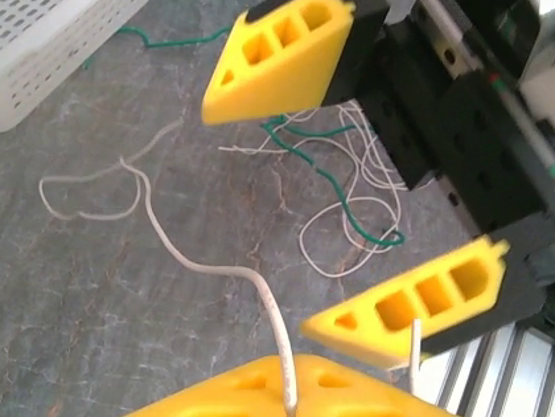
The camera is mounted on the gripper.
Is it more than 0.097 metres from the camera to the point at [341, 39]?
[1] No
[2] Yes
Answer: 2
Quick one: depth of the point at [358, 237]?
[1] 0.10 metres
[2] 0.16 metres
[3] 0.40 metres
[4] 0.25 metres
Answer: 3
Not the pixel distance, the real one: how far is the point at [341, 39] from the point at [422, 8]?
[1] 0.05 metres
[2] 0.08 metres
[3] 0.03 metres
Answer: 3
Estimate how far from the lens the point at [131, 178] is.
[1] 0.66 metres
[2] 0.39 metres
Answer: 2
